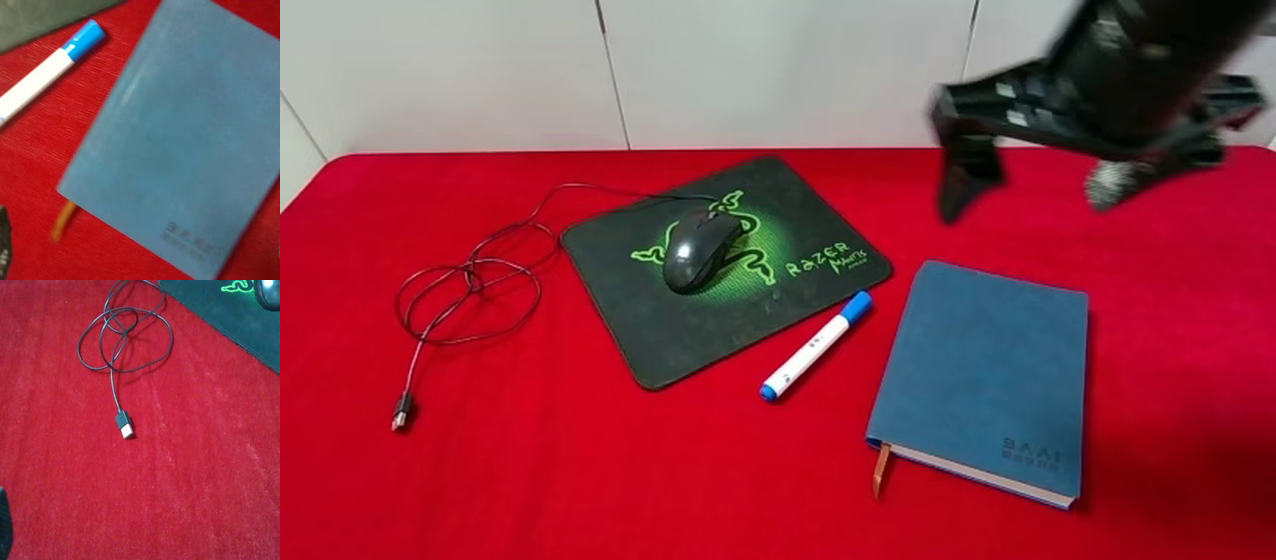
**Question:** I'd like the distance from the camera to the pen at (38, 79). Answer in centimetres.
**Answer:** 31.5

**Question:** Please tell me the depth of the spot at (75, 80) as seen from the camera. Answer in centimetres.
**Answer:** 32.9

**Question:** What distance is there between the pen at (38, 79) and the spot at (75, 80)? Answer in centimetres.
**Answer:** 3.3

**Question:** Find the real distance, not the image one, between the spot at (260, 119) and the spot at (244, 174). Answer in centimetres.
**Answer:** 4.8

**Question:** how far is the spot at (219, 74) from the spot at (40, 176) in real life
Answer in centimetres.
**Answer:** 18.7

**Question:** Distance of the spot at (244, 174) from the lens? Answer in centimetres.
**Answer:** 30.8

**Question:** Guess how far the spot at (219, 74) is from the lens. Answer in centimetres.
**Answer:** 30.6

